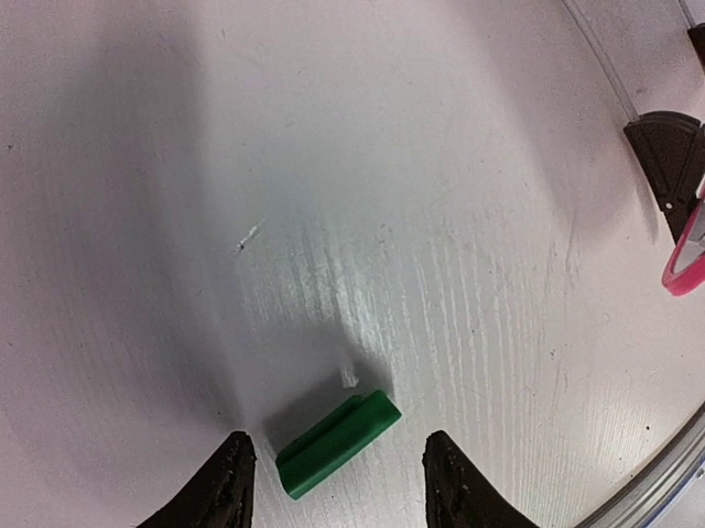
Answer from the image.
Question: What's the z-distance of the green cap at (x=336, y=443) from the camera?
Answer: 10.5 cm

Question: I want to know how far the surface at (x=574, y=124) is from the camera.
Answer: 11.9 cm

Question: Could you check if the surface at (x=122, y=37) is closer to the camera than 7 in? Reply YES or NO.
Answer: YES

